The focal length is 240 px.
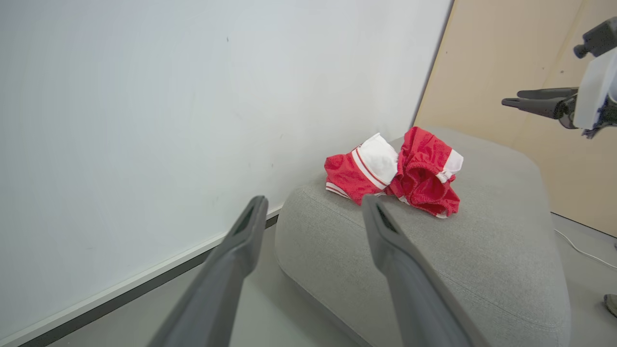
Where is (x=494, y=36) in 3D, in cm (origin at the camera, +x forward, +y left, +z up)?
(106.6, -88.1, 70.7)

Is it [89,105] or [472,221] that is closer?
[89,105]

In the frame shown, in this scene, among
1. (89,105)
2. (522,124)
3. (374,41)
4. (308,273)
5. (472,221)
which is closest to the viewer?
(89,105)

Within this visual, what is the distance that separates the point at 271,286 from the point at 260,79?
57.4 centimetres

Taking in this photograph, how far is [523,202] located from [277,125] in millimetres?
656

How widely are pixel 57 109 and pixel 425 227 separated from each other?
0.65 metres

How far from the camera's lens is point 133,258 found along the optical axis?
538 millimetres

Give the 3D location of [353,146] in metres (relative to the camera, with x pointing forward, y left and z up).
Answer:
(1.138, -0.214, 0.185)

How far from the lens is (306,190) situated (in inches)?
20.99

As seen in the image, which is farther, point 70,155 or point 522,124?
point 522,124

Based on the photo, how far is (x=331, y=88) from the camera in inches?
32.67

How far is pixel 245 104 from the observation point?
0.60 metres

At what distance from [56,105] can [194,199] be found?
325mm

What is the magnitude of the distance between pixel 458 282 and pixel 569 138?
4.049 feet

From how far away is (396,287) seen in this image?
72 millimetres

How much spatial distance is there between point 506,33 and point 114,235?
165.7cm

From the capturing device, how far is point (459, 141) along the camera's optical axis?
0.84 metres

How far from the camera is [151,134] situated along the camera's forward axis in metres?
0.47

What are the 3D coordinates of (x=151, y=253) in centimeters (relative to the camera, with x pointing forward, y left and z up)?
(57.1, 39.4, -17.4)

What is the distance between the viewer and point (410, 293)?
0.06 m

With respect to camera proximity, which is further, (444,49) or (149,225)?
(444,49)

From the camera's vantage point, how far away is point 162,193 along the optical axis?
532mm

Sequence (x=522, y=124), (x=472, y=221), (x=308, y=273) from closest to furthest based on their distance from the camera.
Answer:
(x=472, y=221) → (x=308, y=273) → (x=522, y=124)
